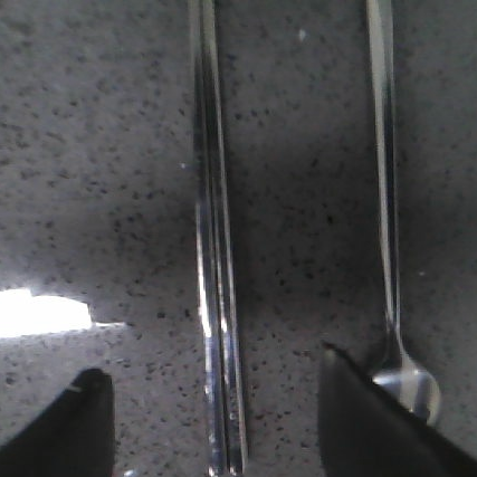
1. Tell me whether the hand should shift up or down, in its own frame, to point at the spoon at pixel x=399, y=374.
down
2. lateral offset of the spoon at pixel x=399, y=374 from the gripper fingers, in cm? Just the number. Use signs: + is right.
+6.5
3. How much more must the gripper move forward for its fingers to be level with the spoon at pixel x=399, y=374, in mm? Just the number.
73
